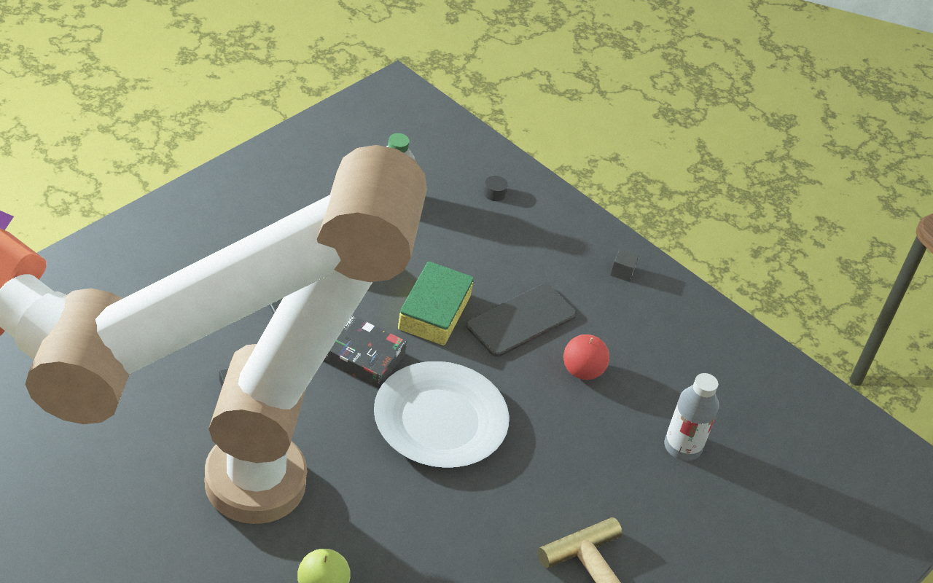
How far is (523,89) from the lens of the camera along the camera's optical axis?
12.804 ft

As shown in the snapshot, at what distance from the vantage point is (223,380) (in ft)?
6.83

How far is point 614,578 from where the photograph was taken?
6.361 feet

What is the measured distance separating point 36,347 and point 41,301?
1.97 inches

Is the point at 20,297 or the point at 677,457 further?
the point at 677,457

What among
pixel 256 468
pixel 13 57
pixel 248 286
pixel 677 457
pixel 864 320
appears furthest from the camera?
pixel 13 57

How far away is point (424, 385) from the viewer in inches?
84.14

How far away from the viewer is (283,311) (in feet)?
5.70

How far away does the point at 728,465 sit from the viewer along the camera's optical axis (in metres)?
2.12

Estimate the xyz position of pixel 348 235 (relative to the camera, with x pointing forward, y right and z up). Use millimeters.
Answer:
(1590, -119, 57)

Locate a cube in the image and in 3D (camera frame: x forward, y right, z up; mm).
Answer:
(624,265), at (2317, 232, 38)

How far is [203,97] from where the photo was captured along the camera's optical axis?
3726mm

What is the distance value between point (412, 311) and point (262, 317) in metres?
0.21

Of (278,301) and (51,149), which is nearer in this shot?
(278,301)

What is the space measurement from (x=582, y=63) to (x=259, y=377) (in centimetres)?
236.7

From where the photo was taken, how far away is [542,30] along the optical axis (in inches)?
160.63

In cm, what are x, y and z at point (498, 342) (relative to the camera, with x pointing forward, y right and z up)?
(220.7, 4.5, -7.2)

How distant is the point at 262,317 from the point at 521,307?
0.37m

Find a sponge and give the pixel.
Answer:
[435,303]
